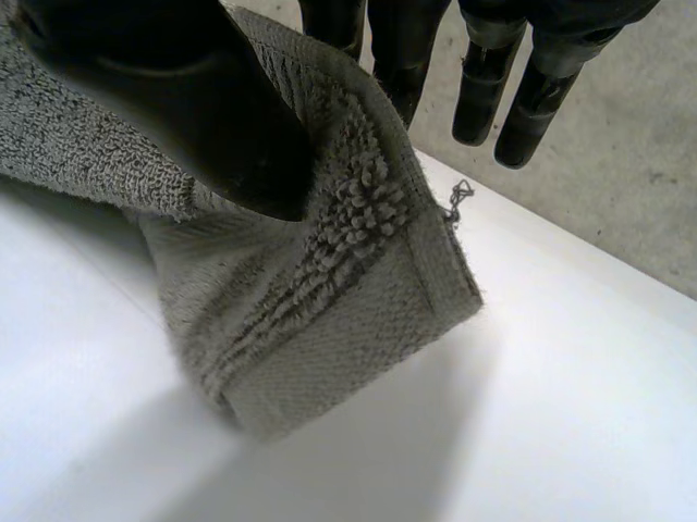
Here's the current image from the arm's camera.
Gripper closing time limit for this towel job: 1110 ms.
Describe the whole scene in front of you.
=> My black robotic fingers are at the top of the view, next to a grey terry towel with a woven border and a loose thread at its edge. The towel is over a smooth white surface. A plain grey floor is visible beyond the edge of that surface.
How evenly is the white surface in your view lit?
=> Unevenly, with bright areas and soft shadows
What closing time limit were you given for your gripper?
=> 1110 ms
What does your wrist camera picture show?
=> It shows a grey towel by the black fingers of a robotic hand, above a white surface with a grey floor beyond.
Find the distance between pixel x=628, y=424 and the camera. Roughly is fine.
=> 13 in, roughly.
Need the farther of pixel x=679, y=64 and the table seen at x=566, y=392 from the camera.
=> The more distant is pixel x=679, y=64.
